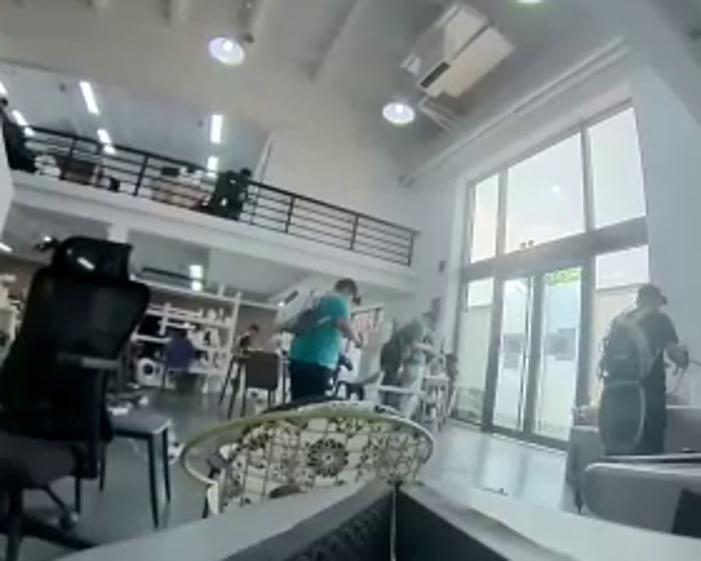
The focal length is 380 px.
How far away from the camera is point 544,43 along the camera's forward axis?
4159mm

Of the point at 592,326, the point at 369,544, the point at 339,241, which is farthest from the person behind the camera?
the point at 339,241

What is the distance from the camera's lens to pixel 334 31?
491.9 cm

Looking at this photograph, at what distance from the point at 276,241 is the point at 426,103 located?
3.19 meters

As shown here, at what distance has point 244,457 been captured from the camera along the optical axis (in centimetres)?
58.6

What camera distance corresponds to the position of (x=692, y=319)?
249.5 centimetres

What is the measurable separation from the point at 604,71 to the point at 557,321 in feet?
10.68

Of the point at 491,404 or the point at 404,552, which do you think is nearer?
the point at 404,552

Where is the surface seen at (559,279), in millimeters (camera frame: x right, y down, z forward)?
(2656, -35, 4370)

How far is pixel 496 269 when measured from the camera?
5.35m

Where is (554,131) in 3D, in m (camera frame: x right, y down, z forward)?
(2.785, -2.115, 4.614)

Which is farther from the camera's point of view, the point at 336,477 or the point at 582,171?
the point at 582,171

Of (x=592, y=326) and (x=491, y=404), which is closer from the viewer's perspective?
(x=592, y=326)

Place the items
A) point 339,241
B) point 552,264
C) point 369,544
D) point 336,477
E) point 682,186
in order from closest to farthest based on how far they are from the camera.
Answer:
point 369,544 < point 336,477 < point 682,186 < point 552,264 < point 339,241

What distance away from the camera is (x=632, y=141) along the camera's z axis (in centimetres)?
359.3

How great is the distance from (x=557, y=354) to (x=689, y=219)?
2.22m

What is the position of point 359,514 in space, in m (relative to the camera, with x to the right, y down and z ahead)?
(0.001, 0.058, 0.084)

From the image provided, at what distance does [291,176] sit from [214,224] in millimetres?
1422

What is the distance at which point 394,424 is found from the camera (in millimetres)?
633

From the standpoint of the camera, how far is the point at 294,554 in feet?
0.21

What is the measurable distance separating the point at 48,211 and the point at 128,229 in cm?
117.4

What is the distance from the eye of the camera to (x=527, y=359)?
4.56 metres

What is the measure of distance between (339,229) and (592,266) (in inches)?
153.47
